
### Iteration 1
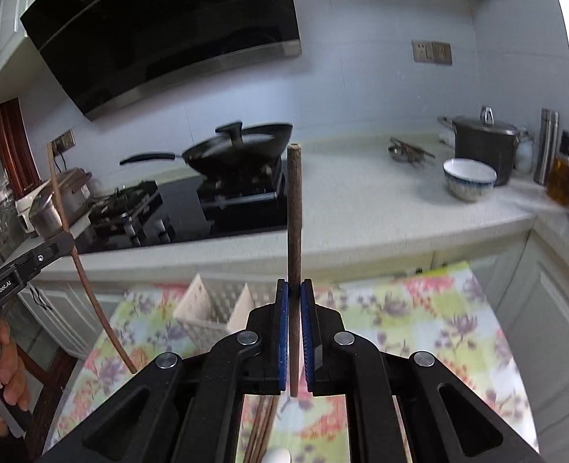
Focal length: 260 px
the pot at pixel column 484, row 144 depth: 45.6 cm
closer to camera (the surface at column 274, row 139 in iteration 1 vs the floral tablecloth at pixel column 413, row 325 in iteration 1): the floral tablecloth at pixel column 413, row 325 in iteration 1
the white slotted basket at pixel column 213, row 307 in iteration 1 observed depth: 37.8 cm

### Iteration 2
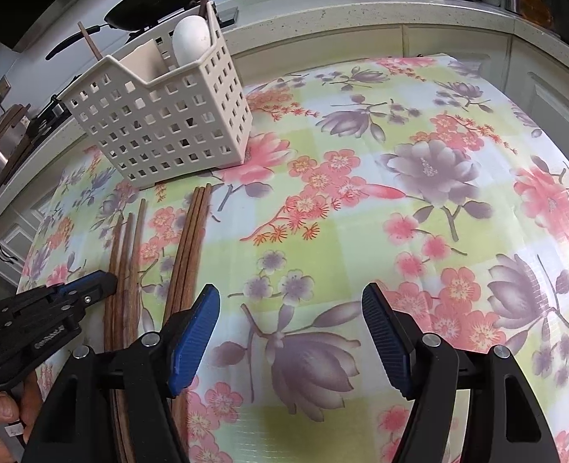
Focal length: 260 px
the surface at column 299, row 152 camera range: 22.4 cm
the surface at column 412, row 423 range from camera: 4.1 cm
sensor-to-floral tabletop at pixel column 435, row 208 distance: 15.8 cm

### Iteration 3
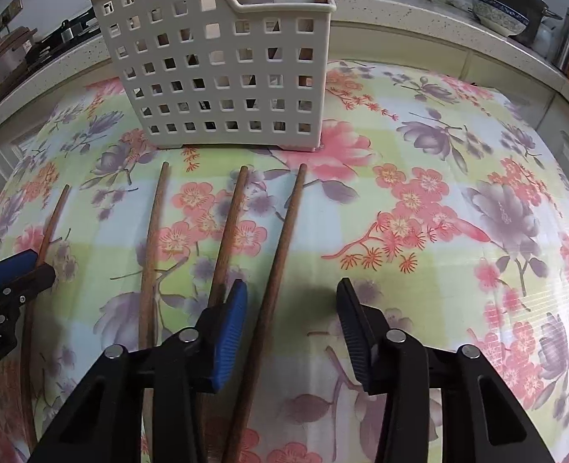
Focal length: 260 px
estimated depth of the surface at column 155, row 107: 15.5 cm
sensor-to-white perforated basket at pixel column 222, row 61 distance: 12.5 cm

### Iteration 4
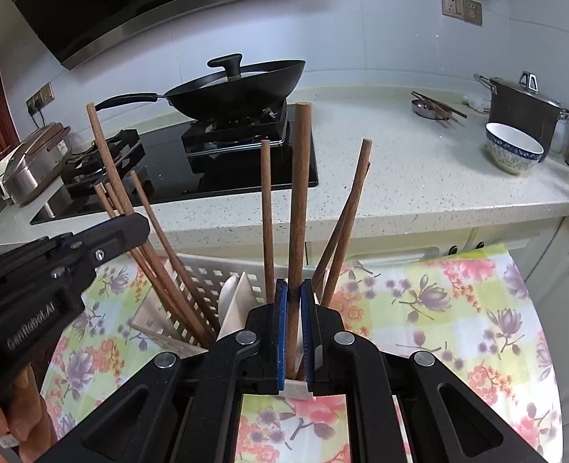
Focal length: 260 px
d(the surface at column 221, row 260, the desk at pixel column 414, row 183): 29.9 cm

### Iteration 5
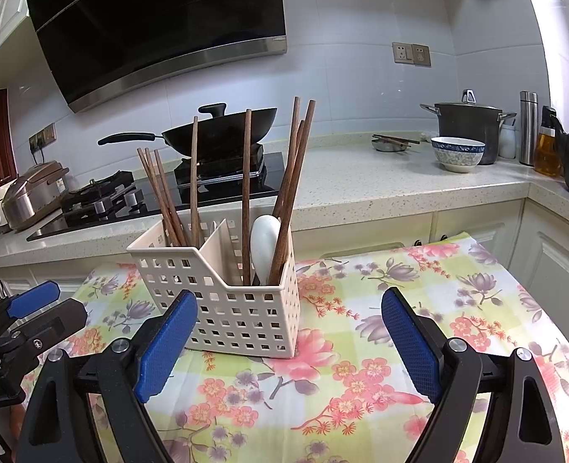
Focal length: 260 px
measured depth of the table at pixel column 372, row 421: 17.3 cm
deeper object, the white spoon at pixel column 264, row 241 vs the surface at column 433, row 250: the surface at column 433, row 250
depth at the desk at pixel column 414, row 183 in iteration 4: 34.9 cm
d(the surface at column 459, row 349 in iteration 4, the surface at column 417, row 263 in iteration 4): 15.2 cm
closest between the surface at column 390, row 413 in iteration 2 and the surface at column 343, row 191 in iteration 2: the surface at column 390, row 413 in iteration 2
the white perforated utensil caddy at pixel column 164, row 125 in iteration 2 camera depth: 18.9 cm
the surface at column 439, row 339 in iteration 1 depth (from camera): 33.2 cm
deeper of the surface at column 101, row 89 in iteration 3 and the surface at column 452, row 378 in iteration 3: the surface at column 101, row 89 in iteration 3
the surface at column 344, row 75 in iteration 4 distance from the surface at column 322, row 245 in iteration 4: 62.8 cm
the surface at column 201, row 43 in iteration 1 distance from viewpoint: 61.7 cm
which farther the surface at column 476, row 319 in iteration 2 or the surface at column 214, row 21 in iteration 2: the surface at column 214, row 21 in iteration 2
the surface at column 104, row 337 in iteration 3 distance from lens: 11.7 cm
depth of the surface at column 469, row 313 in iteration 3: 11.6 cm
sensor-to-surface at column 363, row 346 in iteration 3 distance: 7.6 cm
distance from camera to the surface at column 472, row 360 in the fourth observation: 22.8 cm
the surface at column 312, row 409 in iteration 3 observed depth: 10.0 cm
